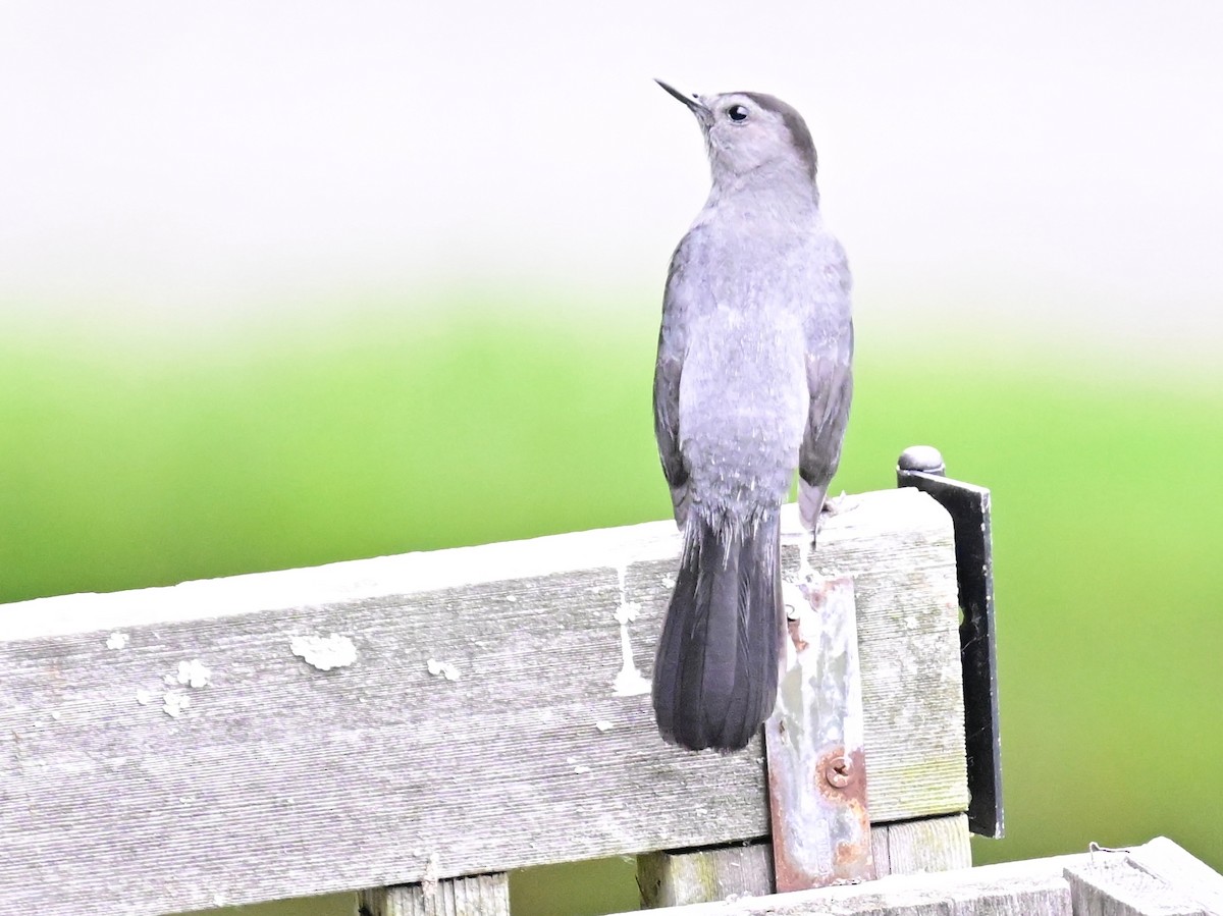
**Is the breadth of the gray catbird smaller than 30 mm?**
Nope

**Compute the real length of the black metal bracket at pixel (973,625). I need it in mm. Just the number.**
107

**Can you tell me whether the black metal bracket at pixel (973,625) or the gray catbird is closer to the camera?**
black metal bracket

